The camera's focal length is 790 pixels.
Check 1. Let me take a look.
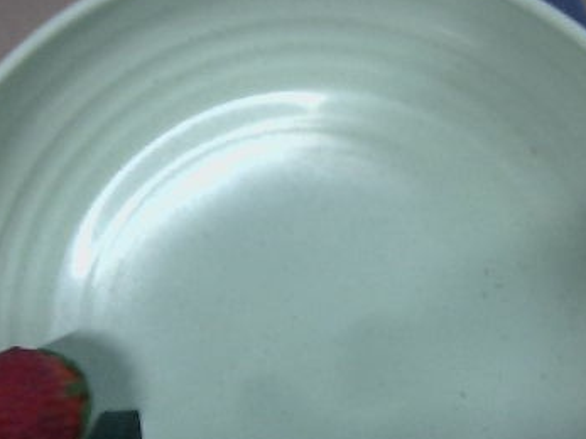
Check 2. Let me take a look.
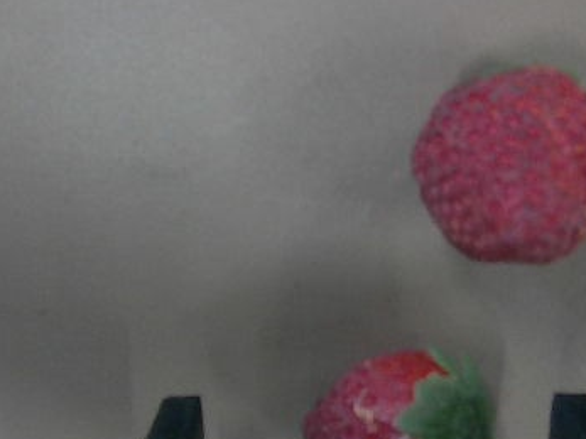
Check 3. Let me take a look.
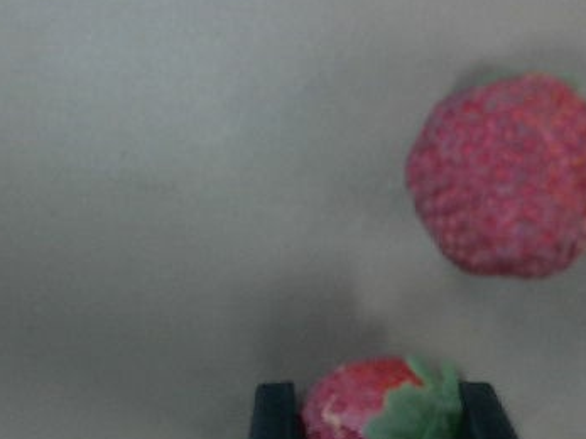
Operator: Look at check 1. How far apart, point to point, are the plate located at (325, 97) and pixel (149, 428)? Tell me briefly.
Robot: The direct distance between the plate located at (325, 97) and pixel (149, 428) works out to 10 cm.
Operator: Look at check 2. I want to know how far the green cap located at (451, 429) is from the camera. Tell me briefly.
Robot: The z-distance from the camera to the green cap located at (451, 429) is 13 cm.
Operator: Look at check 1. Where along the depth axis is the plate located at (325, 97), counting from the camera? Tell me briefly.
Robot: Measured from the camera, the plate located at (325, 97) is 19 cm away.
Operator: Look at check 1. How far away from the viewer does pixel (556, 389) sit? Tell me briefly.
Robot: The estimated depth of pixel (556, 389) from the camera is 19 cm.
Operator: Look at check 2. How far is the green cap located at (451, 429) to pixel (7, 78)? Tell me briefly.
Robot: The estimated distance from pixel (7, 78) to the green cap located at (451, 429) is 10 cm.
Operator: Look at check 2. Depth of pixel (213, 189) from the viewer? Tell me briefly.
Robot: The estimated depth of pixel (213, 189) from the camera is 15 cm.
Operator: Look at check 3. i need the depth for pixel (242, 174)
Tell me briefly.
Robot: The z-distance from the camera to pixel (242, 174) is 14 cm.
